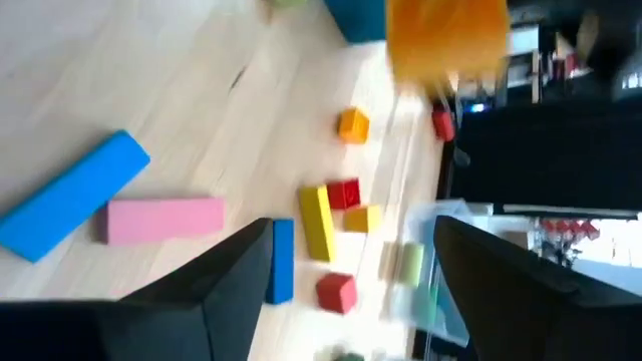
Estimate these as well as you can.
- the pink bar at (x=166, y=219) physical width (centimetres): 2.5
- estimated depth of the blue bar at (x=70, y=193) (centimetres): 16.1
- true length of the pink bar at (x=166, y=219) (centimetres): 7.5
